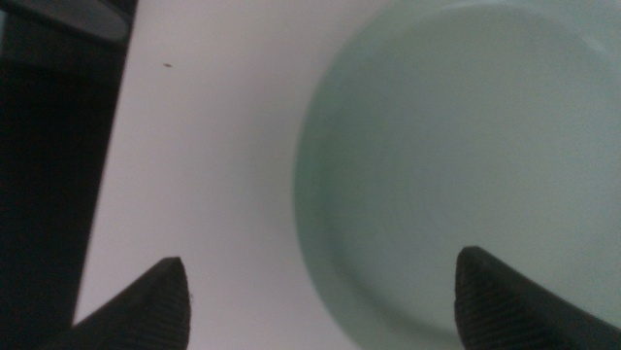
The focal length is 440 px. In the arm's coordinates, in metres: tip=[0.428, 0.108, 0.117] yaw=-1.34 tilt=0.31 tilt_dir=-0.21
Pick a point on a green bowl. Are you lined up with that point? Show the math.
Green bowl: at (466, 146)
Going straight down, the gripper lands at: (294, 226)
Offset right in the picture ≈ 0.082 m
Offset up in the picture ≈ 0.035 m
Picture right, in the arm's axes = (cos(yaw), sin(yaw)) = (cos(-1.34), sin(-1.34)) = (0.229, -0.973)
Picture up, in the arm's axes = (-sin(yaw), cos(yaw)) = (0.973, 0.229)
Move = offset right × picture right + offset up × picture up = 0.082 × (0.229, -0.973) + 0.035 × (0.973, 0.229) = (0.053, -0.072) m
Goal = tip + move = (0.428, 0.108) + (0.053, -0.072) = (0.481, 0.036) m
Length of the move = √(0.053² + (-0.072)²) = 0.089 m
Lined up (within 0.02 m)? 0.089 ≥ 0.02, so no
